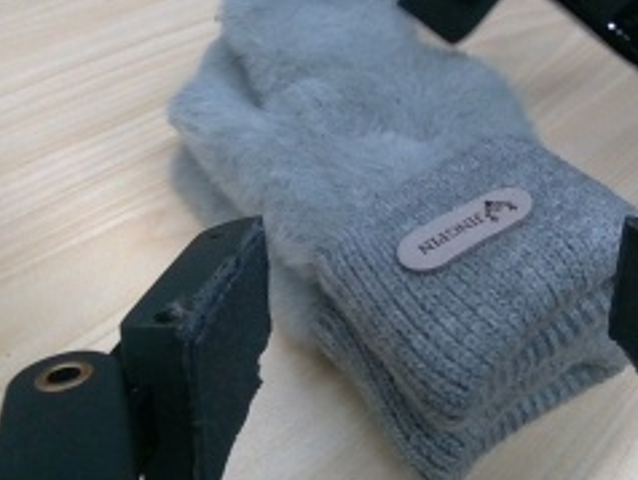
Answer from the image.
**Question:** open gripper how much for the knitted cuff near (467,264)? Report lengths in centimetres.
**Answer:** 8 centimetres

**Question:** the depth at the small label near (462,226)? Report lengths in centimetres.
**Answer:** 16 centimetres

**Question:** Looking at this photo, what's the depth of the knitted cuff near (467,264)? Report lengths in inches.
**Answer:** 6 inches

